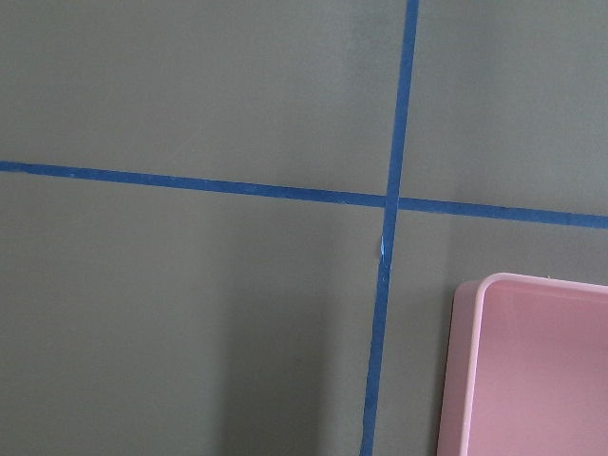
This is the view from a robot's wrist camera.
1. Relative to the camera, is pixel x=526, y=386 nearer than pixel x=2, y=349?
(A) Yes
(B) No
(A)
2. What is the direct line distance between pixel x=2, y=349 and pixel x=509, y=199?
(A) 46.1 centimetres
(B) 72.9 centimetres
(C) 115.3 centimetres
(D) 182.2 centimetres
(A)
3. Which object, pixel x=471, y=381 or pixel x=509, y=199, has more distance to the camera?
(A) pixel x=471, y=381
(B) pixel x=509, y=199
(B)
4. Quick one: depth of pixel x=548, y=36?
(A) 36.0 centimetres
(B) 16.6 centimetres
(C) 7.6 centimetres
(A)
